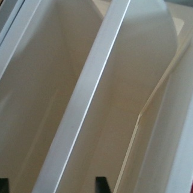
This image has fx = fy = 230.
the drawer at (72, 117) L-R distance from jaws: right by 13 millimeters
